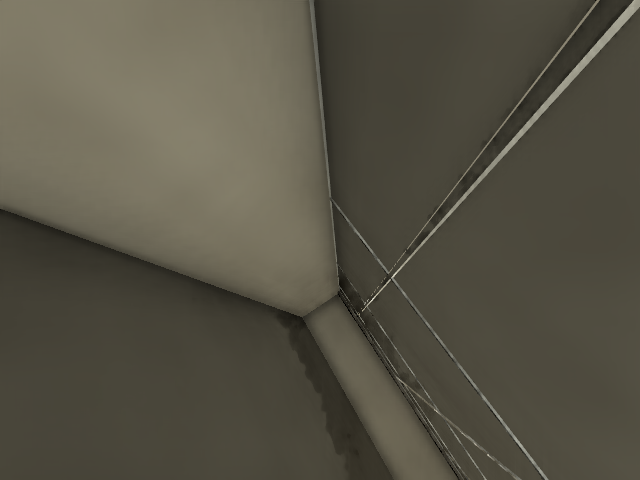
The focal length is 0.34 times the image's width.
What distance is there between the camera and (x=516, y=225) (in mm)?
75

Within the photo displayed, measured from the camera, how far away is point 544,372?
0.101 m

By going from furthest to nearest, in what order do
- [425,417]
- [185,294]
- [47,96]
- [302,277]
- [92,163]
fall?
[425,417], [302,277], [185,294], [92,163], [47,96]

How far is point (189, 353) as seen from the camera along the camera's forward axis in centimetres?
16.0

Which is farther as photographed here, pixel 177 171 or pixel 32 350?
pixel 177 171

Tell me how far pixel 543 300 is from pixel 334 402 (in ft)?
1.784

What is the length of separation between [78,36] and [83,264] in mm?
102

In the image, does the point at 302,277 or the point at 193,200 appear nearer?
the point at 193,200

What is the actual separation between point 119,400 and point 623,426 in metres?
0.189

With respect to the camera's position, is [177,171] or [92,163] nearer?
[92,163]

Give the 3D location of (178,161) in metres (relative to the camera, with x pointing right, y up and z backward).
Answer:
(-0.076, 0.042, -0.127)

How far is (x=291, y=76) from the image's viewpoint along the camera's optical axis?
4.87 inches

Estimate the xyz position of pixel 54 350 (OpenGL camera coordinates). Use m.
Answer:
(-0.100, -0.042, -0.089)

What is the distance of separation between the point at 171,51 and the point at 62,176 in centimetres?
7.2

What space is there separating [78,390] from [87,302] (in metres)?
0.041

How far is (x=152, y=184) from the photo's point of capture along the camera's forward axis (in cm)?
12.9

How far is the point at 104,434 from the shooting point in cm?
8.9

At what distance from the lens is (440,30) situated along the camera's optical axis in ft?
0.206

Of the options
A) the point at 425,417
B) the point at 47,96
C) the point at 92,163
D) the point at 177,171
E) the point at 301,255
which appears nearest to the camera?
the point at 47,96

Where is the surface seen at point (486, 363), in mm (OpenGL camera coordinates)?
(101, -75, -144)

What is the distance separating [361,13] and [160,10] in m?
0.069

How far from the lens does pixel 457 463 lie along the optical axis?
21.35 inches

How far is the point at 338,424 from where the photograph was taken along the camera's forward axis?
43.2cm
